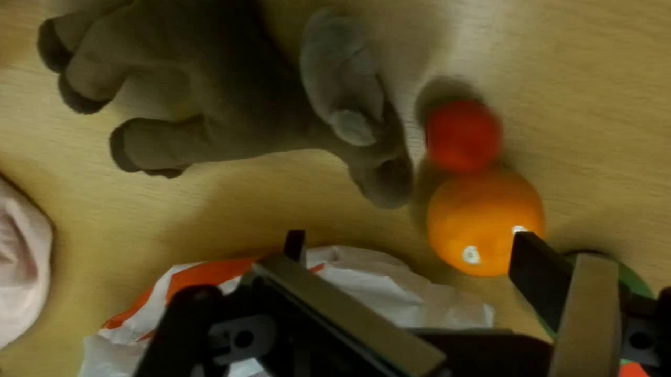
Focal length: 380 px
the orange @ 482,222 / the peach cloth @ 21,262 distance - 14.2 inches
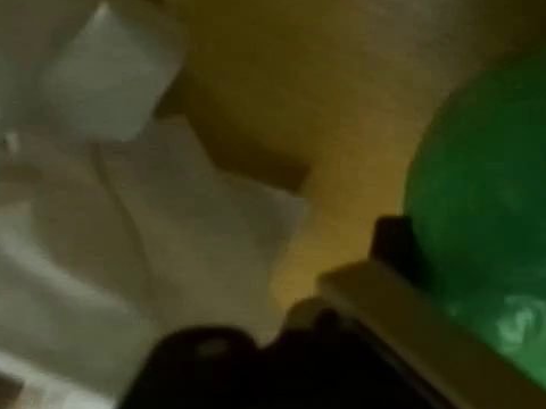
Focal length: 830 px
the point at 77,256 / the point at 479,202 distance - 2.7 inches
